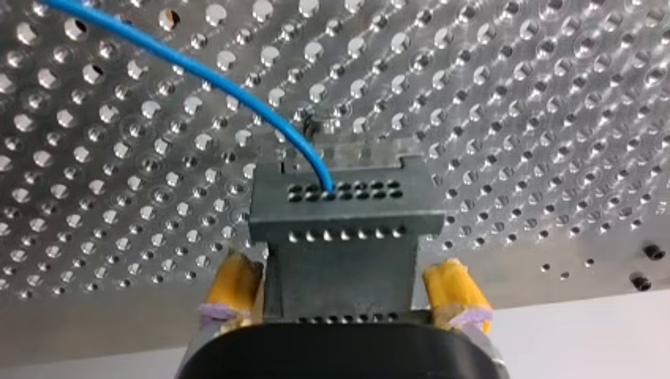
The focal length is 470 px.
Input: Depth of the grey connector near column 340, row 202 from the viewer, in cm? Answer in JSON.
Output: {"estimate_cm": 11}
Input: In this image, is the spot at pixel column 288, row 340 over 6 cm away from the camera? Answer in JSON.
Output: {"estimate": true}
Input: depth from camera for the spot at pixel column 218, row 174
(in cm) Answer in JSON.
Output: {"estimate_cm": 25}
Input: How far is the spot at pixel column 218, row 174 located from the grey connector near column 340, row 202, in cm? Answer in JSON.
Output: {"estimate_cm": 16}
